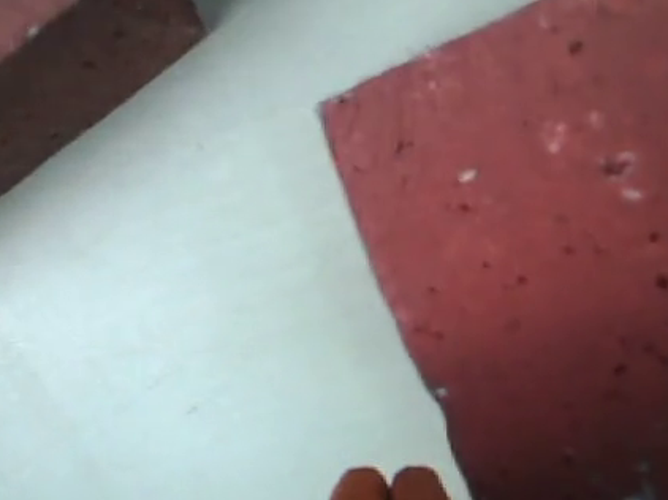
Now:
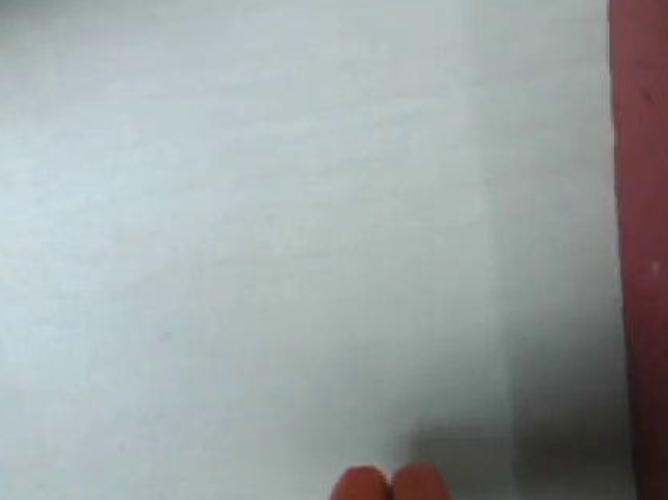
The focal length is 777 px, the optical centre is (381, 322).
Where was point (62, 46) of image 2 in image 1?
[88, 205]
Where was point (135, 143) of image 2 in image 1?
[149, 265]
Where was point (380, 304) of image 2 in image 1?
[353, 358]
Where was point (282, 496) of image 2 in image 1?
out of view
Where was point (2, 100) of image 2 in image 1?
[53, 250]
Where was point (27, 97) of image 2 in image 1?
[70, 245]
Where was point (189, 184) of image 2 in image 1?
[192, 288]
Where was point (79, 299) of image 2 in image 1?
[128, 388]
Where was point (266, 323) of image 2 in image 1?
[268, 386]
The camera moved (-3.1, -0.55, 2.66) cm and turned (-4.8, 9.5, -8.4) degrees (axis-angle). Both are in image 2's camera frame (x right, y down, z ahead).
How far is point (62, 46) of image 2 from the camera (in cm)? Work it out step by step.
In image 1: (88, 205)
Lens distortion: small
With the camera's turn undone = (88, 205) rotated by (4.8, -9.5, 8.4) degrees = (-50, 69)
Parallax in x = -50 - 62 = -112 px
Pixels from centre = -50 - 381 = -431 px
Depth = (focal length * move right - pixels from centre * move ahead) / parallax = (777 * (-3.1) - (-431) * 2.66) / (-112) = (-2408.7 - (-1146.46)) / (-112) = -1262.24 / (-112) = 11.3 cm
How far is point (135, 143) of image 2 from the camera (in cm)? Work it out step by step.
In image 1: (149, 265)
Lens distortion: small
With the camera's turn undone = (149, 265) rotated by (4.8, -9.5, 8.4) degrees = (14, 147)
Parallax in x = 14 - 135 = -121 px
Pixels from centre = 14 - 381 = -367 px
Depth = (focal length * move right - pixels from centre * move ahead) / parallax = (777 * (-3.1) - (-367) * 2.66) / (-121) = (-2408.7 - (-976.22)) / (-121) = -1432.48 / (-121) = 11.8 cm
